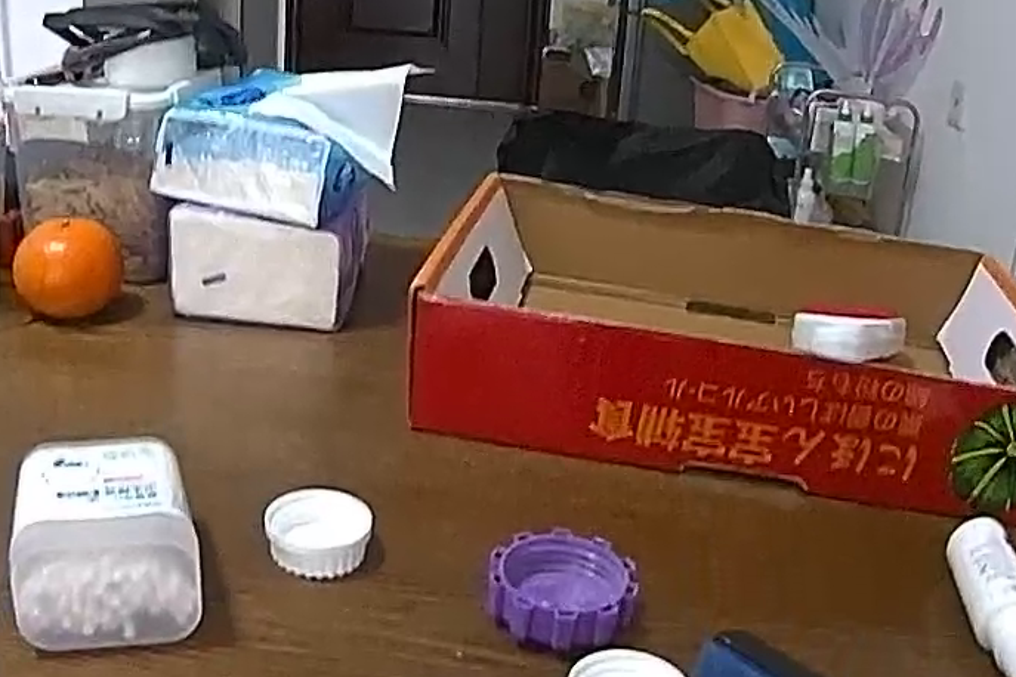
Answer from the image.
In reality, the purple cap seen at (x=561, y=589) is 5.5 centimetres wide.
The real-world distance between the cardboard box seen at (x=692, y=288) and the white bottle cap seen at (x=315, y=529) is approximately 36.5 centimetres.
